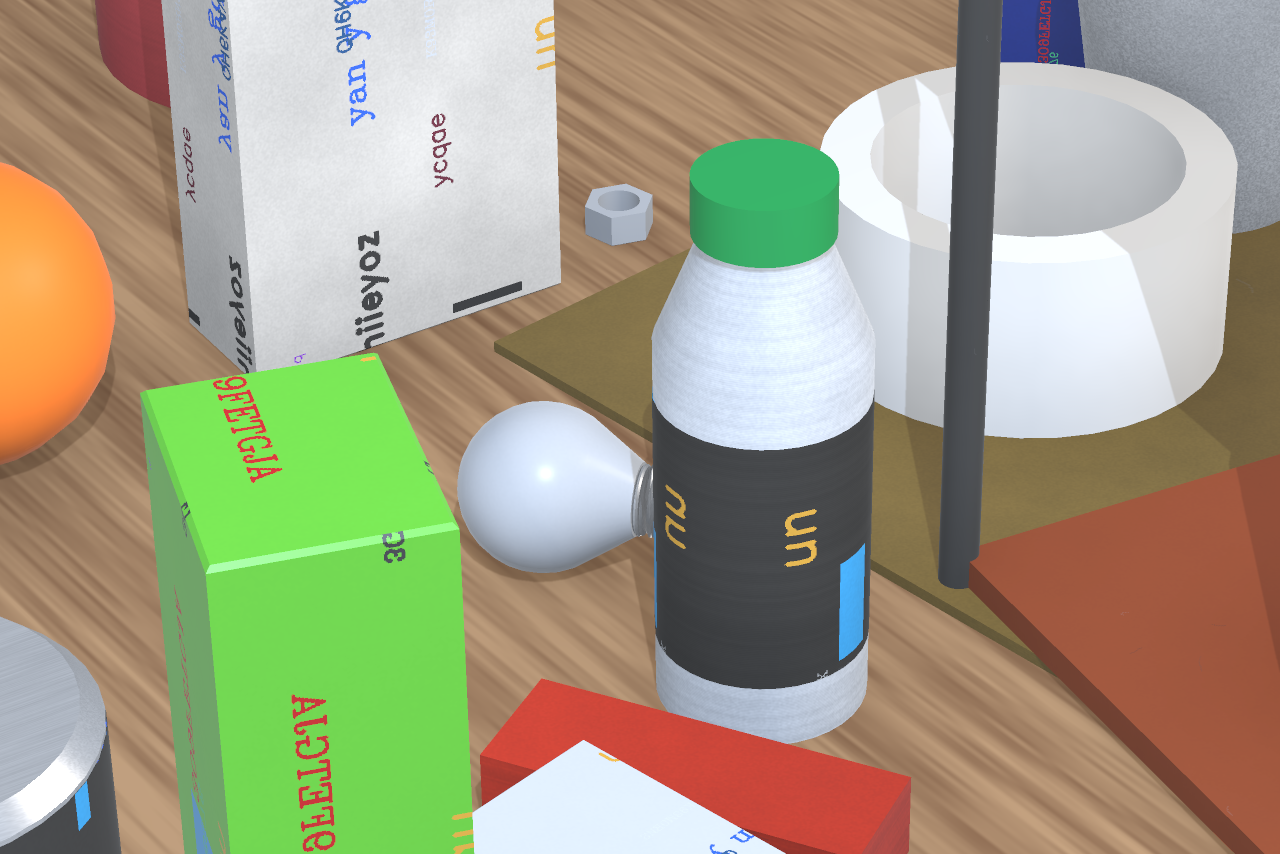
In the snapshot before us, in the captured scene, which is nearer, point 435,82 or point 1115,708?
point 1115,708

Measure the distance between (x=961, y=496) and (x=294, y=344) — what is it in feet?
0.606

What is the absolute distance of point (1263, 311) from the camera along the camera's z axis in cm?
96.7

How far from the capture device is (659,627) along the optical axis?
828 millimetres

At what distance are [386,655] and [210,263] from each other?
427mm

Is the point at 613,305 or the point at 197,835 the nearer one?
the point at 197,835

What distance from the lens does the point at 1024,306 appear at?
900mm

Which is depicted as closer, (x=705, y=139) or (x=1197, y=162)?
(x=1197, y=162)

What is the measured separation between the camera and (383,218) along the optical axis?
945mm

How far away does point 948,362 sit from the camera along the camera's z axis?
83.8cm

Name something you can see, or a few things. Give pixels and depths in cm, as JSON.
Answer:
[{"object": "bottle", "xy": [763, 453], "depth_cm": 78.5}]

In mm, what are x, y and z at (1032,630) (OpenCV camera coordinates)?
(85, 44, 845)

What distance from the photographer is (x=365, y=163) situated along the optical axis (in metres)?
0.935

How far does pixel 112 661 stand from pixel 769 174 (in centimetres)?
19.1

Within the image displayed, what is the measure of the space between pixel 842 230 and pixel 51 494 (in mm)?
197

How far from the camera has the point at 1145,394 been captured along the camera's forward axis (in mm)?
921

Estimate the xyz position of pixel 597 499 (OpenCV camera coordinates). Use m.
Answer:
(-0.009, 0.016, 0.859)

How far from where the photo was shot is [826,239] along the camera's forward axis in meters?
0.774
